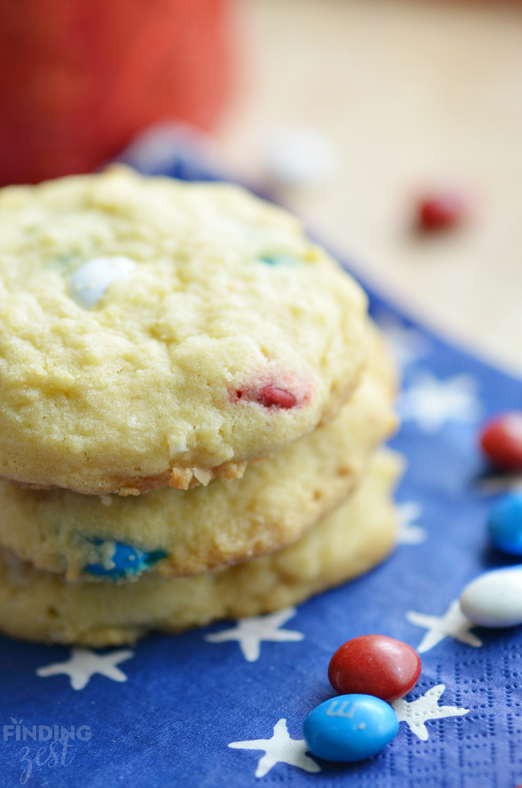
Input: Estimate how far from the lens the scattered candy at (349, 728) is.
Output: 17 centimetres
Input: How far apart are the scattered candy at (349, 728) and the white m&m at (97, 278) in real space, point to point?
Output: 8 centimetres
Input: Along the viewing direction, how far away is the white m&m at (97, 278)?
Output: 19 centimetres
